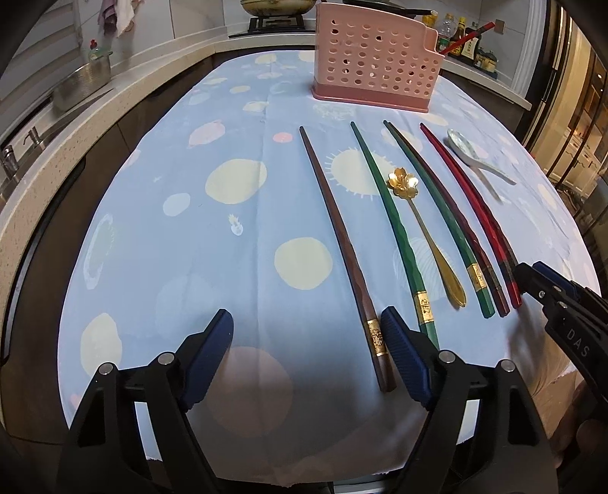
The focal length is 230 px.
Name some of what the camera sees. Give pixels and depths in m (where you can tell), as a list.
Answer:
- metal pot [81, 86]
- blue dotted tablecloth [236, 236]: 0.147 m
- gold flower spoon [425, 236]: 0.152 m
- pink perforated holder [374, 63]: 0.225 m

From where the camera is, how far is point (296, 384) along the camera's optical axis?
10.0 centimetres

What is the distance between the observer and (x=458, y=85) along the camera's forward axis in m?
0.575

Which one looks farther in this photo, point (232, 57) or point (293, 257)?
point (232, 57)

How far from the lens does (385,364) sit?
10.5cm

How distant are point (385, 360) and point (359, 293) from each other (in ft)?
0.134

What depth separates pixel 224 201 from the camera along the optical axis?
0.163 m

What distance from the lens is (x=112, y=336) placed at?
0.339ft

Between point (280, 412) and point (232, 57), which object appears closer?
point (280, 412)

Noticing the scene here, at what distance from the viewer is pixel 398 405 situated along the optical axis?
93mm

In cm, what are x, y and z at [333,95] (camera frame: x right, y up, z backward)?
(4.0, 20.7, -27.3)

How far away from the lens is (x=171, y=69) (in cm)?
34.8

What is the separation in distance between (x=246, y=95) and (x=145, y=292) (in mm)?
294

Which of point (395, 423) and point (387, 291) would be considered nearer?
point (395, 423)

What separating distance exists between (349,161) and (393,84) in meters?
0.180

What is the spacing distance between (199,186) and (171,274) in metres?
0.079

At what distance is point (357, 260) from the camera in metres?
0.139

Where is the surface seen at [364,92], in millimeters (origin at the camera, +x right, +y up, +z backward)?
(83, 212, -265)
